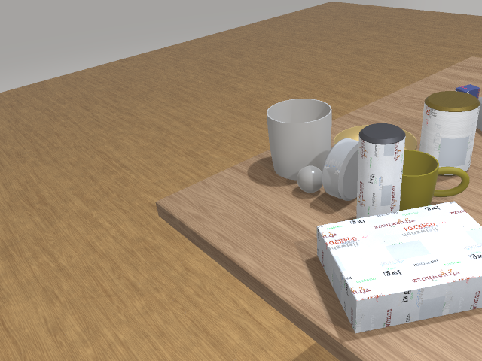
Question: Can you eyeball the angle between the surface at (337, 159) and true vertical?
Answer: 46°

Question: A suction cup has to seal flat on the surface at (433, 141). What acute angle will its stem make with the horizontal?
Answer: 0°

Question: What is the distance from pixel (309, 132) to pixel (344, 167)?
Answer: 9.2 centimeters

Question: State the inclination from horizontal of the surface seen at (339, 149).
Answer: 24°

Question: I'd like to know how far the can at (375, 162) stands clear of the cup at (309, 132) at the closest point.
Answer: 11.4 centimeters

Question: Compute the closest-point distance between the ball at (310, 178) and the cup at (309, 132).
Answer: 1.1 centimeters

